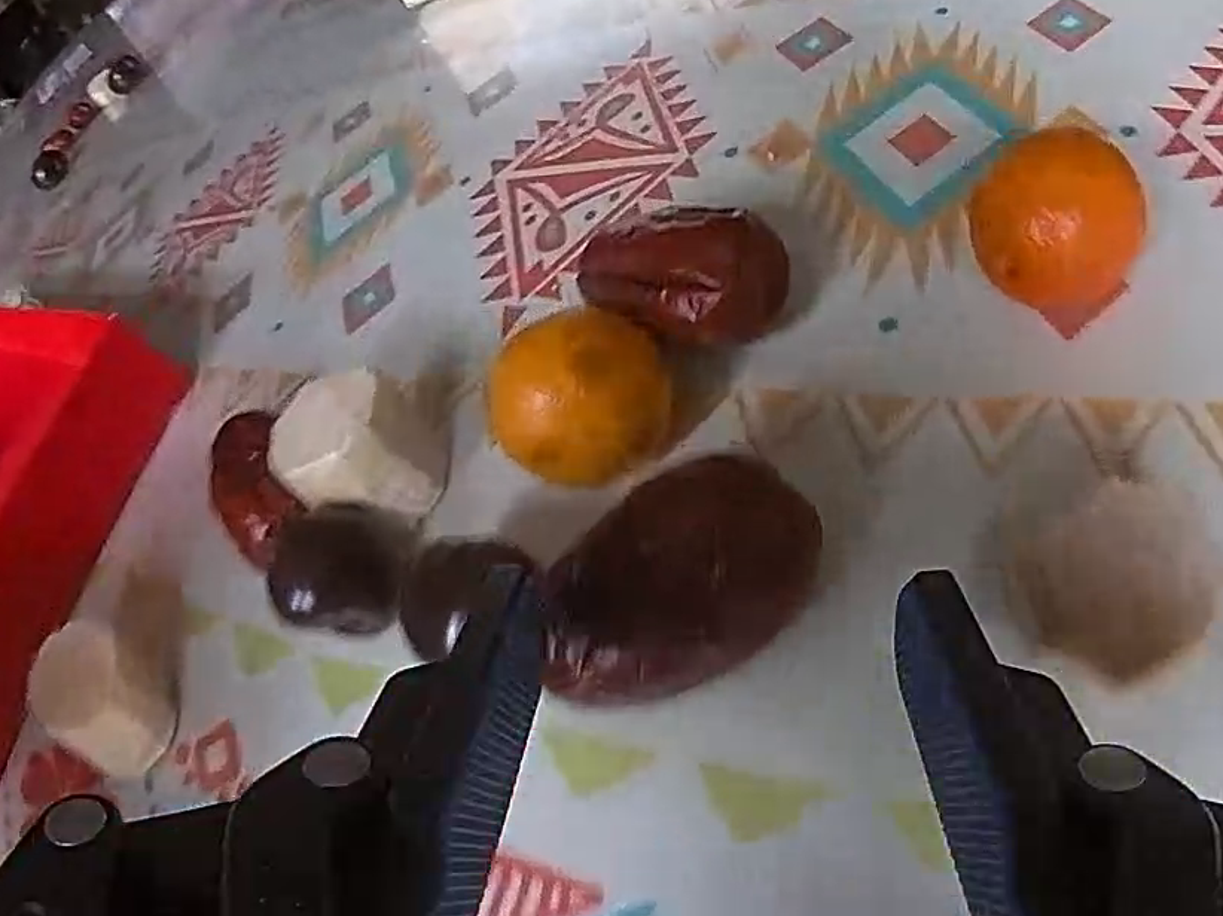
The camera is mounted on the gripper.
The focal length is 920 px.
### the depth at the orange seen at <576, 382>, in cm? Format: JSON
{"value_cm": 15.5}

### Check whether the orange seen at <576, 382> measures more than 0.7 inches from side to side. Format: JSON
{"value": true}

